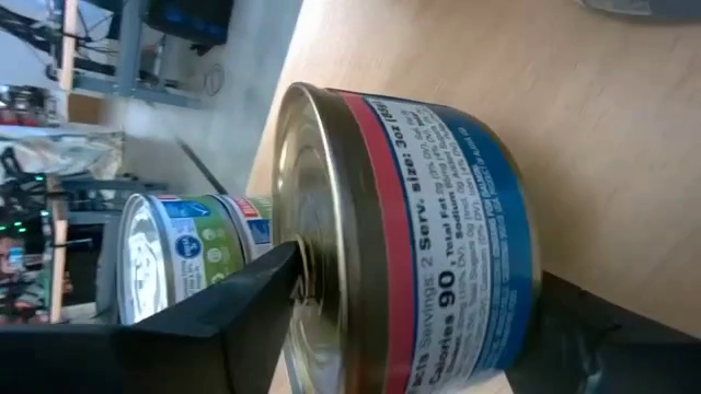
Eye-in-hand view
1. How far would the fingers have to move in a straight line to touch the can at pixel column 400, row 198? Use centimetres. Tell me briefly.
About 4.5 cm.
